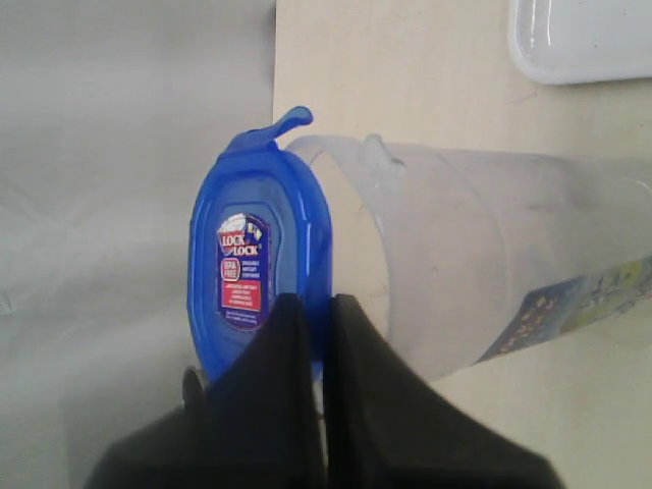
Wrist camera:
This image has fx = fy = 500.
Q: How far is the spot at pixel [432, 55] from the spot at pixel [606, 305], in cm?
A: About 20.9 cm.
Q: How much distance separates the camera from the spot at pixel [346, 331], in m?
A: About 0.100 m.
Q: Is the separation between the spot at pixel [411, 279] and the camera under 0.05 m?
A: No.
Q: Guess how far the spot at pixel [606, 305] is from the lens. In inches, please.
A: About 7.4 in.
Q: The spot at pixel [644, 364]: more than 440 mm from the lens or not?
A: No.
